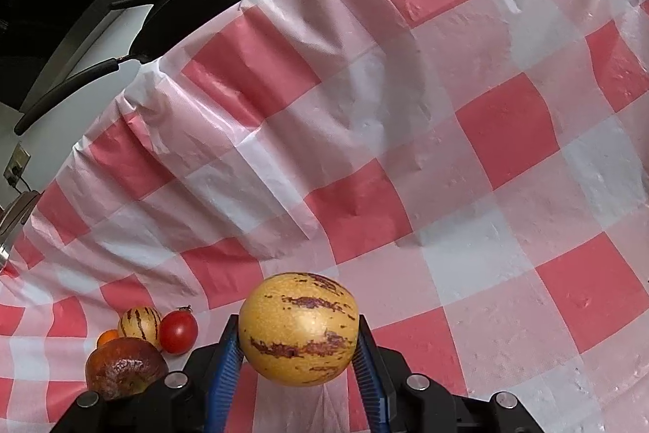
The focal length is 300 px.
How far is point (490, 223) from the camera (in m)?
0.153
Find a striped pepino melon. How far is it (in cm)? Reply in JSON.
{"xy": [299, 329], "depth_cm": 9.2}
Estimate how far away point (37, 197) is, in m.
0.742
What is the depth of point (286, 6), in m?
0.114
